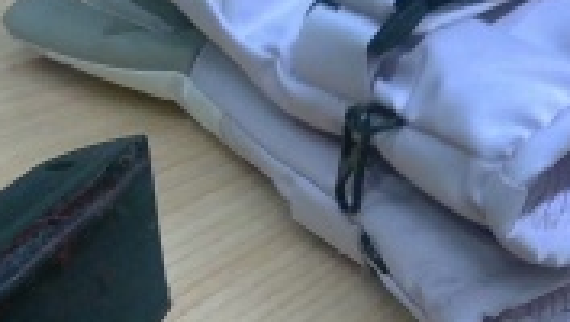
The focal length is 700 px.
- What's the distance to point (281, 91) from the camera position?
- About 7.2 inches
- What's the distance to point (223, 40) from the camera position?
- About 7.6 inches
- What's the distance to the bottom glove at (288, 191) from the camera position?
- About 7.7 inches
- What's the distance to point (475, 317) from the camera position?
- About 5.4 inches
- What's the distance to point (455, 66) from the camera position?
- About 5.7 inches
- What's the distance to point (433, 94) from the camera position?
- About 5.7 inches
